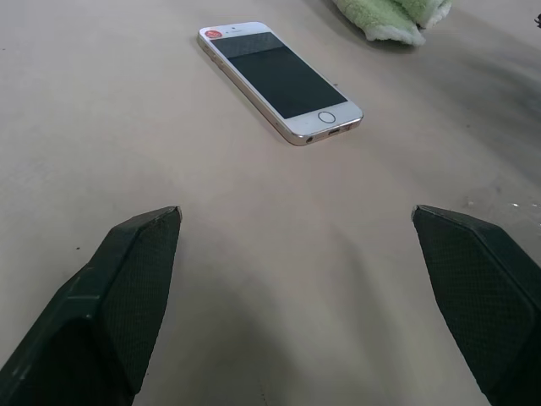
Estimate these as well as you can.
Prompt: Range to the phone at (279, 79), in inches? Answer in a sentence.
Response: From where the picture was taken, the phone at (279, 79) is about 7.8 in away.

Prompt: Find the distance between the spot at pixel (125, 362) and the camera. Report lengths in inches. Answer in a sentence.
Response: In camera coordinates, the spot at pixel (125, 362) has a depth of 2.5 in.

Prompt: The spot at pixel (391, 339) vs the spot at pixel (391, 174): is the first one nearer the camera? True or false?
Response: True

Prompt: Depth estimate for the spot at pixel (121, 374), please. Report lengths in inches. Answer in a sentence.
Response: Measured from the camera, the spot at pixel (121, 374) is 2.5 in away.

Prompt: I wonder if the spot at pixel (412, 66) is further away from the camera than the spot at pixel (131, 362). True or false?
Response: True

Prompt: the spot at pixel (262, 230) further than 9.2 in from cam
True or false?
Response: False

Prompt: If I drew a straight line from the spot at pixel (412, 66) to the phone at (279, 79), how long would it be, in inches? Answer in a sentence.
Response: The actual distance between the spot at pixel (412, 66) and the phone at (279, 79) is close to 4.7 in.

